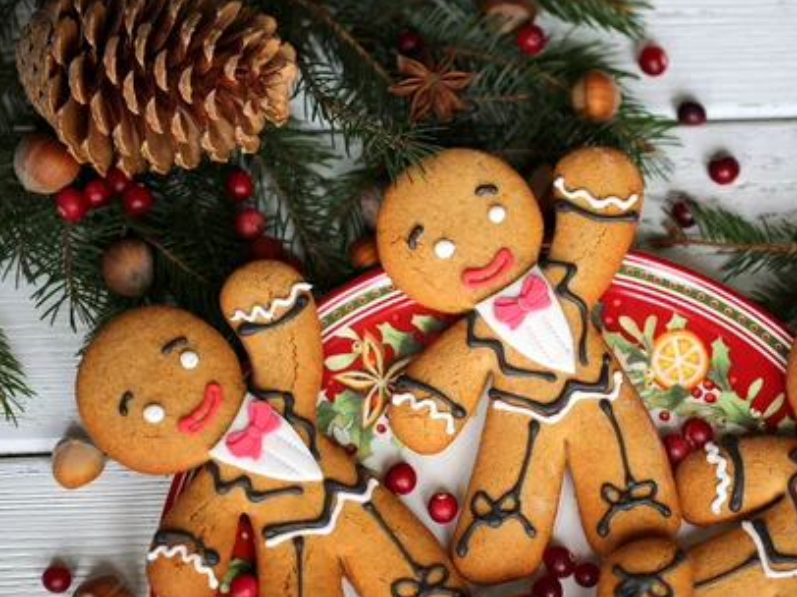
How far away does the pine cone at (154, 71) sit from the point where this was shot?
approximately 51.3 cm
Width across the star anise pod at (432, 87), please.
approximately 2.5 cm
